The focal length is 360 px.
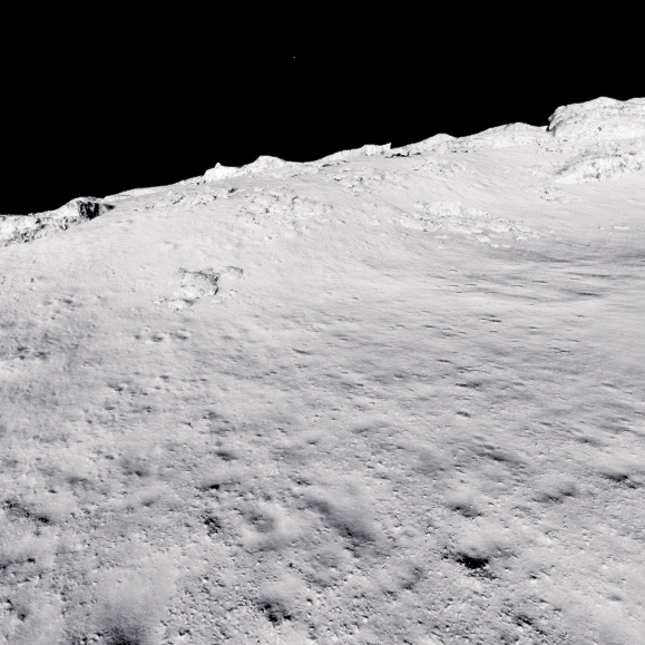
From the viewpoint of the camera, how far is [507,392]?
1095 cm

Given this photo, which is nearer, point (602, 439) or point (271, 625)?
point (271, 625)

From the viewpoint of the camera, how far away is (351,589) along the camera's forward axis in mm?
6015

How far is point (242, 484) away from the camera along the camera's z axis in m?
8.38

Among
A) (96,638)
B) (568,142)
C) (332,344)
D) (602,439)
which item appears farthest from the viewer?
(568,142)

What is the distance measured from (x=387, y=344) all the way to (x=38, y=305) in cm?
1930

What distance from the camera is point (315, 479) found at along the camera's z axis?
8345 millimetres

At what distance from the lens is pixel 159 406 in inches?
458

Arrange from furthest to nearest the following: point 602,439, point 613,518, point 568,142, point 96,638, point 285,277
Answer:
point 568,142 → point 285,277 → point 602,439 → point 613,518 → point 96,638

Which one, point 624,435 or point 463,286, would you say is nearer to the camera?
point 624,435

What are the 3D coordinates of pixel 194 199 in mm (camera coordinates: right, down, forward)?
(-12099, -11529, 33594)

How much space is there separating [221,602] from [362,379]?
25.0ft

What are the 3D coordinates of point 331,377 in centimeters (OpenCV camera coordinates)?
(31, 194, 1258)

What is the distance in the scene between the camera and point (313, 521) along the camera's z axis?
728cm

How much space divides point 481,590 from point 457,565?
503 millimetres

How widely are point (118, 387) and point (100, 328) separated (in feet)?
19.8

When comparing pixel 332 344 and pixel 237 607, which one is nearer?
pixel 237 607

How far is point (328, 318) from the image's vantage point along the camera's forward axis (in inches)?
690

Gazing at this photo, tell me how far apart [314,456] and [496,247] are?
2230 centimetres

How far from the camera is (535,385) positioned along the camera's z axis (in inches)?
439

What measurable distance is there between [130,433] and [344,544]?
7.19 metres

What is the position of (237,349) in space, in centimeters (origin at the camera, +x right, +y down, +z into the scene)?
(-363, 115, 1512)

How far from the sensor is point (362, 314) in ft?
57.5
